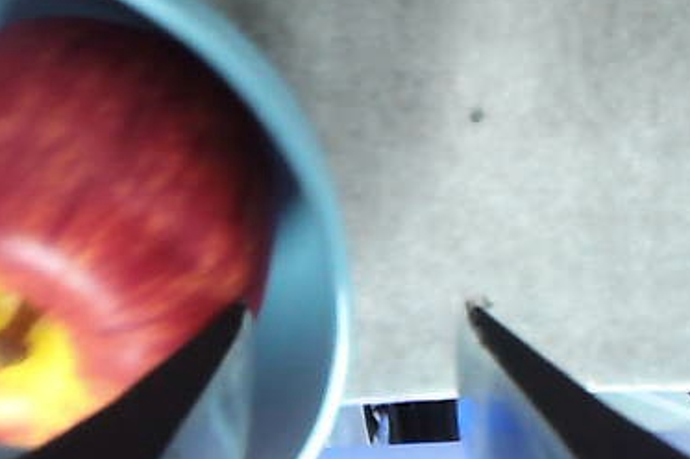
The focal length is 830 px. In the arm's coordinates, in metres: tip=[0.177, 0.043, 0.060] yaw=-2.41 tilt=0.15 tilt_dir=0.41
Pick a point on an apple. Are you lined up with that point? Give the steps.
Apple: pixel (34, 243)
Going straight down, the gripper lands at: (360, 323)
Error right in the picture ≈ -0.044 m
Error up in the picture ≈ 0.019 m
Picture right, in the arm's axes = (cos(yaw), sin(yaw)) = (cos(-2.41), sin(-2.41)) = (-0.744, -0.668)
Picture up, in the arm's axes = (-sin(yaw), cos(yaw)) = (0.668, -0.744)
Move = error right * picture right + error up * picture up = -0.044 * (-0.744, -0.668) + 0.019 * (0.668, -0.744) = (0.045, 0.015) m
Target = tip + move = (0.177, 0.043) + (0.045, 0.015) = (0.222, 0.058) m
Distance to move = sqrt(0.045^2 + 0.015^2) = 0.047 m
Lined up (within 0.02 m)? 0.047 >= 0.02, so no
